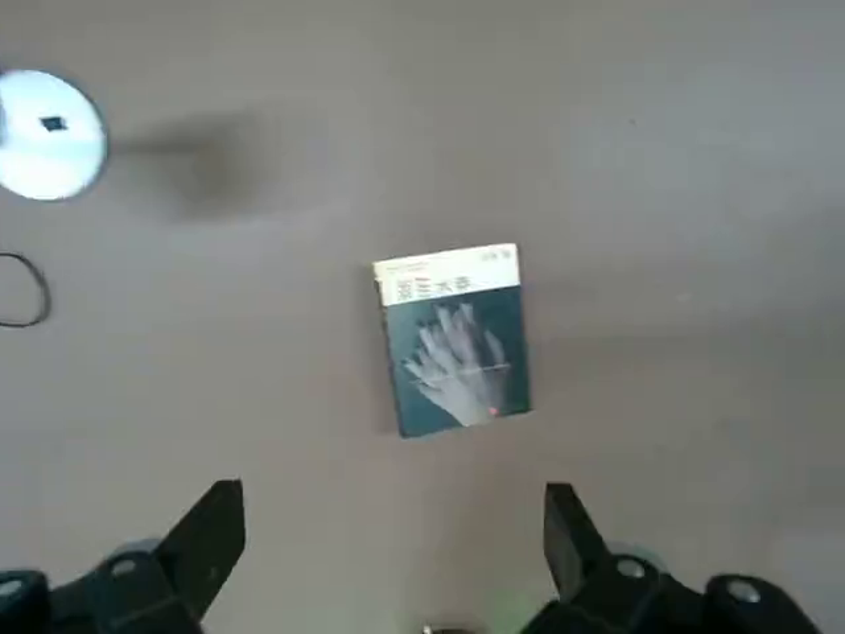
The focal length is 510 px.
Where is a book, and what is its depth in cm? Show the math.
Location: (450, 303)
Edges: (444, 252), (472, 425)
Size in the image = √((472 − 444)² + (425 − 252)²) = 175 px
Physical size ≈ 20.9 cm
Depth = focal length × physical size / size in the image = 510 × 20.9 / 175 = 60.9 cm
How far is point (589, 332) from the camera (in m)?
0.631
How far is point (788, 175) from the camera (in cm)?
60.0
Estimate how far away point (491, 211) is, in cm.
60.4
